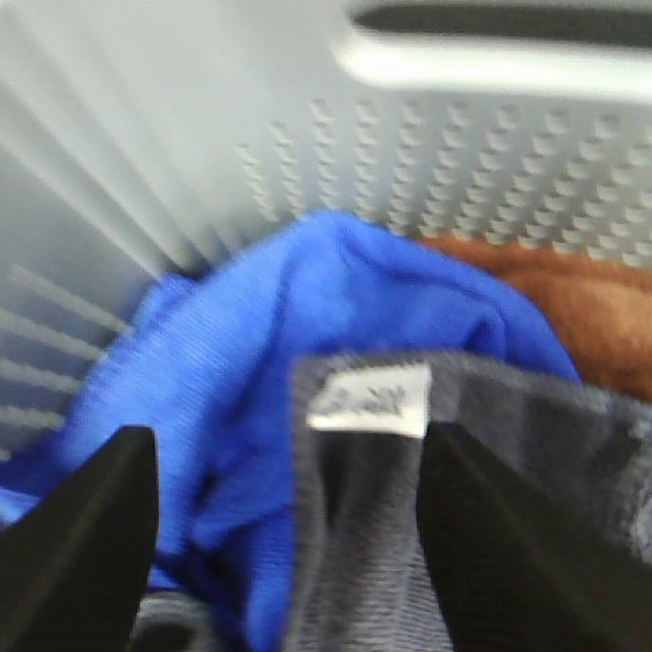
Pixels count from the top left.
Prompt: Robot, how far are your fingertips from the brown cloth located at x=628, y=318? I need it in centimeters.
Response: Roughly 12.3 cm.

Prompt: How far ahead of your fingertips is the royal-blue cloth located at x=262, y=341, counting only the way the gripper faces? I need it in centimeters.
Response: 6.5 cm.

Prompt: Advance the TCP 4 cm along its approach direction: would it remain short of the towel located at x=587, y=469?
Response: no

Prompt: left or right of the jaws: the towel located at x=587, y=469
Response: Right for the towel located at x=587, y=469.

